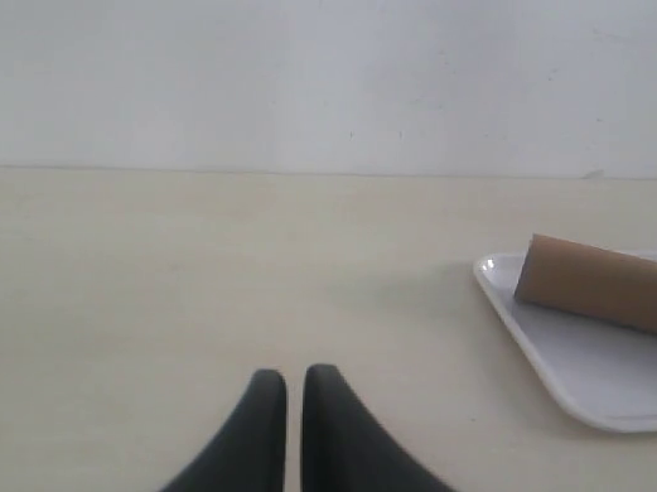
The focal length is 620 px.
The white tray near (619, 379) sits 35.0 cm from the gripper's fingertips.
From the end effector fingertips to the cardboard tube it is 36.3 cm.
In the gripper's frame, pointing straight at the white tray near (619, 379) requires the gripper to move down.
